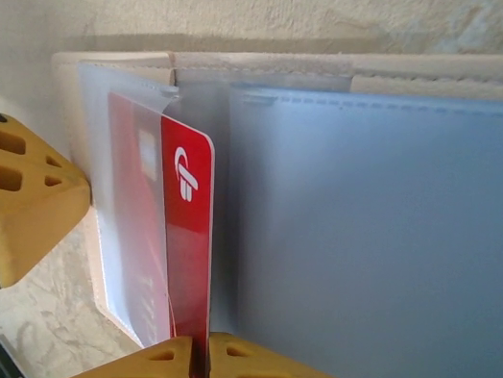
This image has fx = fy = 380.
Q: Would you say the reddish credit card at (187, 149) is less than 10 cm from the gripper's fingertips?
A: Yes.
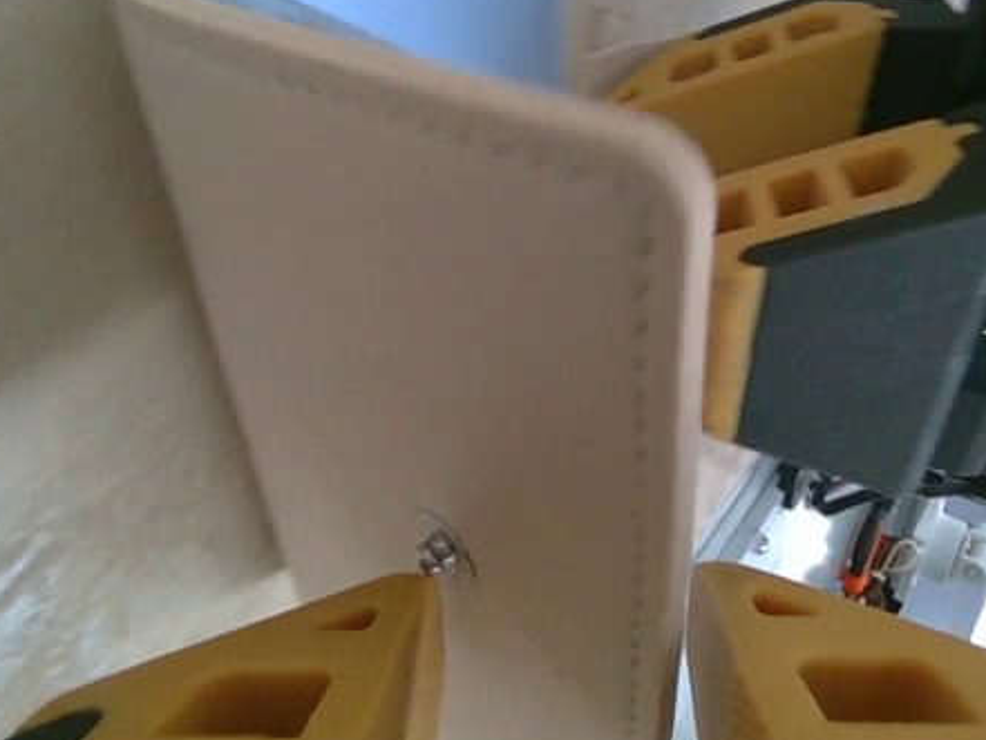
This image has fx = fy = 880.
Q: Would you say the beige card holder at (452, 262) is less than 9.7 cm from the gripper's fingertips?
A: Yes.
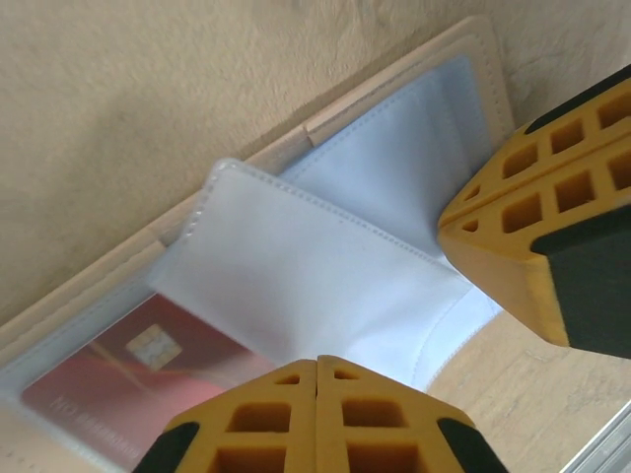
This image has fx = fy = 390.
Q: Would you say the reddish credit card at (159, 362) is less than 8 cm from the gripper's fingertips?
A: Yes.
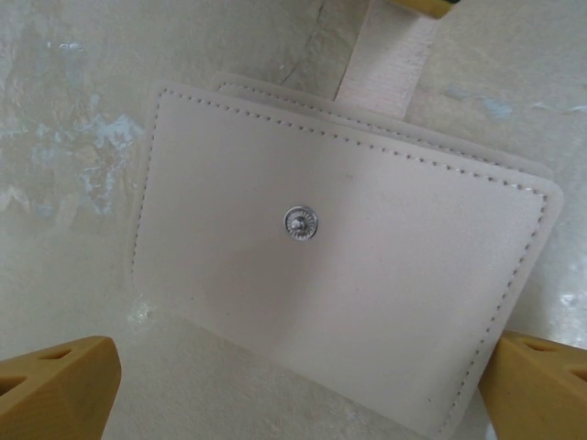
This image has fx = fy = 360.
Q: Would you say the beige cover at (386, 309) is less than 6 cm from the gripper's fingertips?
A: Yes.
